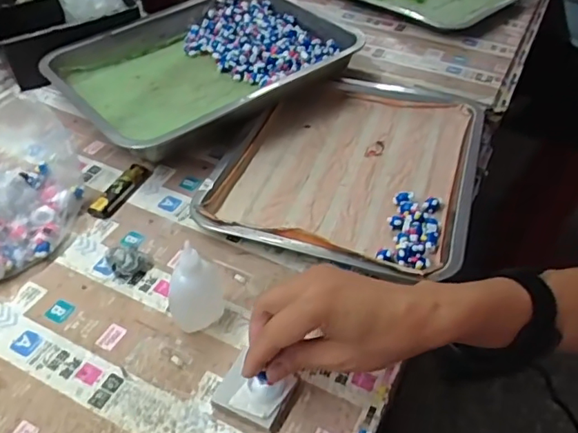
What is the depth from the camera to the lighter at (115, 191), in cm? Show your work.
Opposite edges: (93, 217), (144, 167)
True size across the view ≈ 7.5 cm
Apparent size = √((144 - 93)² + (217 - 167)²) = 71 px
Focal length ≈ 540 px
Depth = focal length × true size / apparent size = 540 × 7.5 / 71 = 57.0 cm
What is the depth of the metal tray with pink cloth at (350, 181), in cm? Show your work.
Opposite edges: (192, 198), (467, 238)
True size across the view ≈ 30.7 cm
Apparent size = √((467 - 192)² + (238 - 198)²) = 278 px
Depth = focal length × true size / apparent size = 540 × 30.7 / 278 = 59.6 cm
